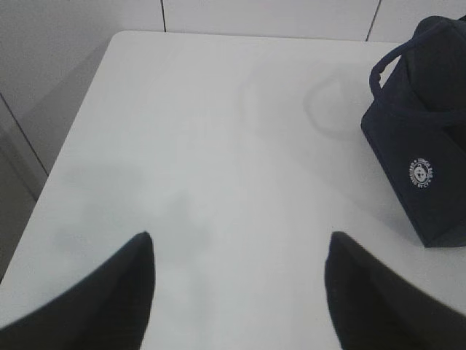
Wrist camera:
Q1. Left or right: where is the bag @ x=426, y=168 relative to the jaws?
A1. right

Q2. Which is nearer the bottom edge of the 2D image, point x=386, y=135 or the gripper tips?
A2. the gripper tips

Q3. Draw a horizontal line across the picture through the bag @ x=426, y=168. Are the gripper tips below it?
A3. yes

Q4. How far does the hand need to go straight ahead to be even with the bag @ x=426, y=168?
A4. roughly 0.220 m

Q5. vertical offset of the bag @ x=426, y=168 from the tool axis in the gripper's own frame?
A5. 0.051 m down

